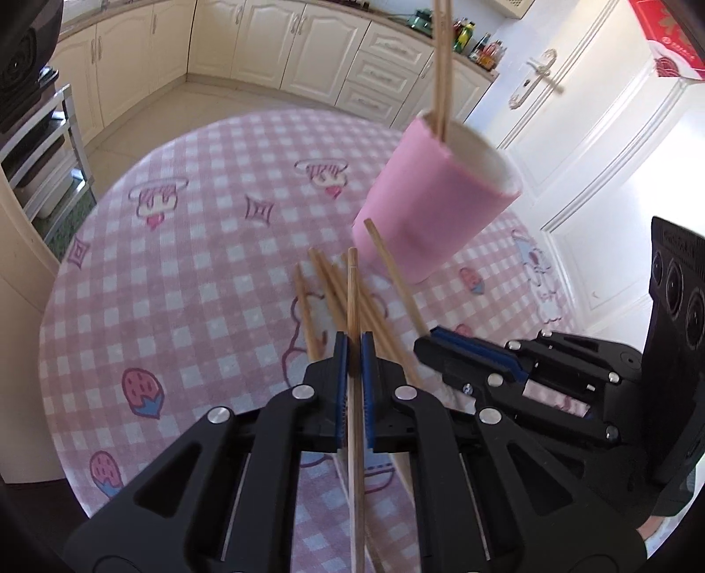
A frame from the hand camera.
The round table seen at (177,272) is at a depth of 6 inches.
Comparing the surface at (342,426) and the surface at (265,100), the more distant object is the surface at (265,100).
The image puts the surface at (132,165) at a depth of 35 inches.
